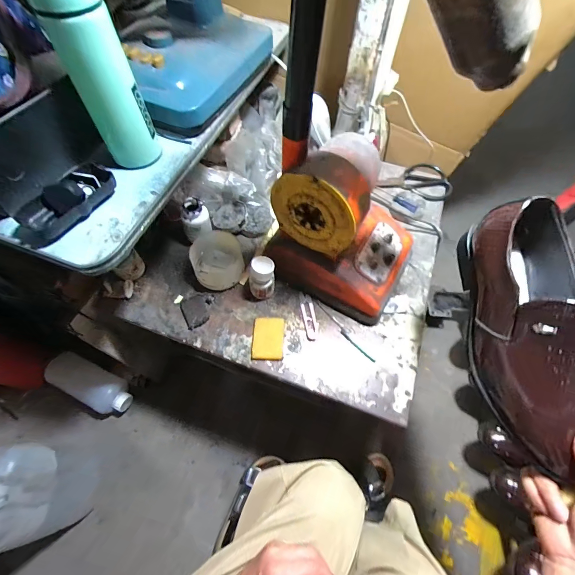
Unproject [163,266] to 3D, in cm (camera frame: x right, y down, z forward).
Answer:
(-23.6, -4.0, 56.9)

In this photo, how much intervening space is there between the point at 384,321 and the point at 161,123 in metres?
0.463

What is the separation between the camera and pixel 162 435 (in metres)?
0.776

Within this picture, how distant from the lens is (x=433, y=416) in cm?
82.6

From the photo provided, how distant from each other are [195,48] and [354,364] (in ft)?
1.829

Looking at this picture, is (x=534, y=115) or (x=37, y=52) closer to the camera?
(x=37, y=52)

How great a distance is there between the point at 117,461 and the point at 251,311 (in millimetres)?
546

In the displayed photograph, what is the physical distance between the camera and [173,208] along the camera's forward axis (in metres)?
0.598

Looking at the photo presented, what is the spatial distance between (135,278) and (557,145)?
1984 mm

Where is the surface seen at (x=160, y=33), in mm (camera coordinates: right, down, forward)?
(-190, -378, 444)

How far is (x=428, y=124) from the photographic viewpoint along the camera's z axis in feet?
2.359

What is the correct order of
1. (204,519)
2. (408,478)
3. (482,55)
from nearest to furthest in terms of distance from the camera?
1. (482,55)
2. (204,519)
3. (408,478)

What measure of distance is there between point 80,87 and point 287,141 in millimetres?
233

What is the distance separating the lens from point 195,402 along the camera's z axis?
0.812 m

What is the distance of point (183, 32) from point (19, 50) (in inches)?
9.73

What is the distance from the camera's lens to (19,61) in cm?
29.8

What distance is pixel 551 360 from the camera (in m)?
0.275

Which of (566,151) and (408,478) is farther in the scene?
(566,151)

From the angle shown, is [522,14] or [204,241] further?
[204,241]

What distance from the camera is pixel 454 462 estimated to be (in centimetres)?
77.2

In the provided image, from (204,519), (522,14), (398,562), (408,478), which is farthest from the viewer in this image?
(408,478)

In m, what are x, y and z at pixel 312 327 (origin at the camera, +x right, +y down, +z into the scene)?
(0.043, 0.070, 0.518)

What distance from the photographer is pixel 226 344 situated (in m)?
0.499
